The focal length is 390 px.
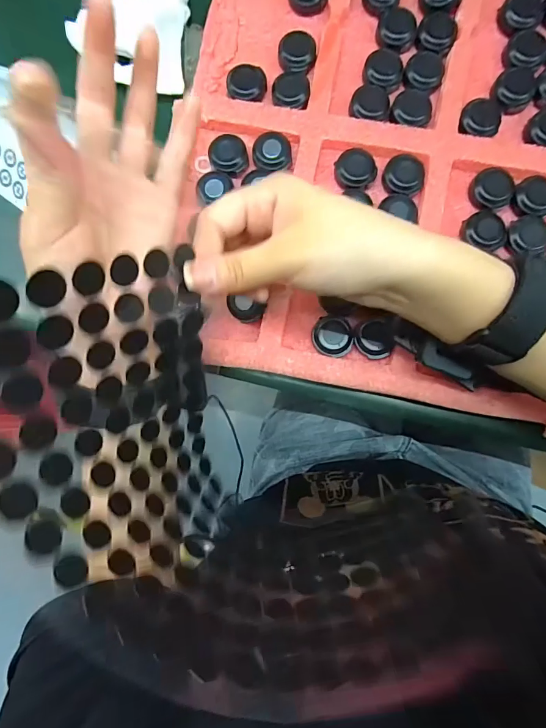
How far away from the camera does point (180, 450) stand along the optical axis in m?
0.202

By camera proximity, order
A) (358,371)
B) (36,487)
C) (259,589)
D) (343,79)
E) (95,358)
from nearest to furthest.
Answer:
(36,487), (95,358), (259,589), (358,371), (343,79)

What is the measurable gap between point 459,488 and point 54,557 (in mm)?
290

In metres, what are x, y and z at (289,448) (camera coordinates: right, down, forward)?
(0.019, 0.098, 0.451)

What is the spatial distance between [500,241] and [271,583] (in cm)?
27.3

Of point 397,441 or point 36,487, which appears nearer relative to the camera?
point 36,487

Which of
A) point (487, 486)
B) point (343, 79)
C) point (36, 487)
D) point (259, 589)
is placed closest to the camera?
point (36, 487)

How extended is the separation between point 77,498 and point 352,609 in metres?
0.124

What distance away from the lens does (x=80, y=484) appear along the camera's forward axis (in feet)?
0.464

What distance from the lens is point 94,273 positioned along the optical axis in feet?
0.448

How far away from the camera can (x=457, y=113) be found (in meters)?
0.291

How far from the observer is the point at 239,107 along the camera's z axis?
29.8 centimetres

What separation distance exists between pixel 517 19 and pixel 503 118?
0.075m

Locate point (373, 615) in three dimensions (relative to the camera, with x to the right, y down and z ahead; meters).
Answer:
(0.042, 0.106, 0.165)

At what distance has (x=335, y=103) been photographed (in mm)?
305

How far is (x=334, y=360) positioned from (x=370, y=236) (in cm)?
11.8

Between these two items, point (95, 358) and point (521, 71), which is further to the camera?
point (521, 71)

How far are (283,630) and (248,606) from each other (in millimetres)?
19

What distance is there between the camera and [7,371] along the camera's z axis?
0.117 metres

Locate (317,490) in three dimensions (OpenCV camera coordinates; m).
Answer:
(0.038, 0.108, 0.334)

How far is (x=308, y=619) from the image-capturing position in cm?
16.7

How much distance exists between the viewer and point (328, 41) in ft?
0.987

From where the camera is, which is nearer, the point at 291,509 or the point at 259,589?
the point at 259,589
